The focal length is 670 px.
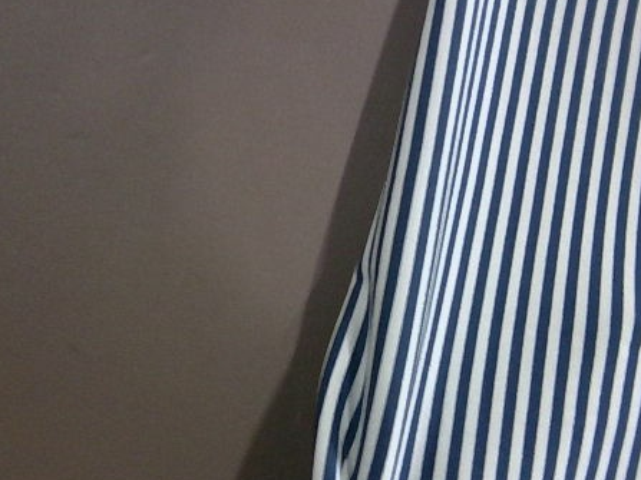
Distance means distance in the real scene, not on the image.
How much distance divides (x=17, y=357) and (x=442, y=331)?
0.418 ft

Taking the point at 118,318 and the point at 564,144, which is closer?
the point at 118,318

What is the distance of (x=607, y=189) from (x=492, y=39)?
0.201 ft

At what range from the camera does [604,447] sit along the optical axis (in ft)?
0.68

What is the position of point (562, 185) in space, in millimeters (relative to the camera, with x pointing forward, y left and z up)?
(218, -77, 17)

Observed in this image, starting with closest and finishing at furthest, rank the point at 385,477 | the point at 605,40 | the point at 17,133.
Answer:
the point at 385,477 → the point at 17,133 → the point at 605,40

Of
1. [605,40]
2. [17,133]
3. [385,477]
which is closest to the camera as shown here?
[385,477]

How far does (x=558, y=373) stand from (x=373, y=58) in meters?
0.11

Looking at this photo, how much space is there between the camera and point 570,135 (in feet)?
0.72

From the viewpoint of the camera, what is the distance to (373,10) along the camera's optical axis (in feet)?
0.71

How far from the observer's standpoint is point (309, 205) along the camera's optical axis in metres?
0.20

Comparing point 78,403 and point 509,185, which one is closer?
point 78,403

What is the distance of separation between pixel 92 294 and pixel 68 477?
5.4 cm

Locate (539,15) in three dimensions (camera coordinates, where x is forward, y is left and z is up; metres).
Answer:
(0.223, -0.071, 0.073)

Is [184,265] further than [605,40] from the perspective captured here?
No

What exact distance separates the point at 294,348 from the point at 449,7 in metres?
0.12

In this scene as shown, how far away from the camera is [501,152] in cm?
21.4

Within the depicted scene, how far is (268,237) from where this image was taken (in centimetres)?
20.3

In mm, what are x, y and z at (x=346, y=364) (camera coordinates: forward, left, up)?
(190, -7, -36)

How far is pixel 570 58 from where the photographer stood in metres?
0.22

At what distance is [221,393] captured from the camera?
0.19 meters

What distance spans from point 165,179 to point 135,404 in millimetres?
69

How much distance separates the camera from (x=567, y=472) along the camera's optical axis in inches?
8.02
